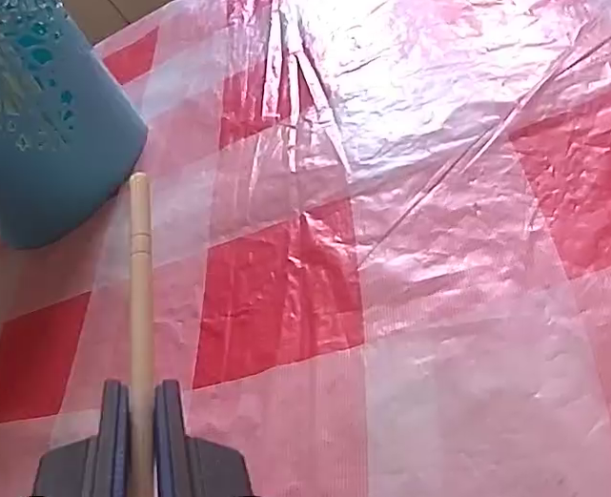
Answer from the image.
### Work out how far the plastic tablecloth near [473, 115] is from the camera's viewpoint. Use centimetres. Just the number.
18.1

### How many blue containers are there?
There is one blue container.

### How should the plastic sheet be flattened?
Smooth the creases gently outward.

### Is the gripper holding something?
Yes, it is holding a thin wooden stick.

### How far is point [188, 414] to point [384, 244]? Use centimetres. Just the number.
7.3

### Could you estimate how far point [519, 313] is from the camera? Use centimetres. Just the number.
13.3

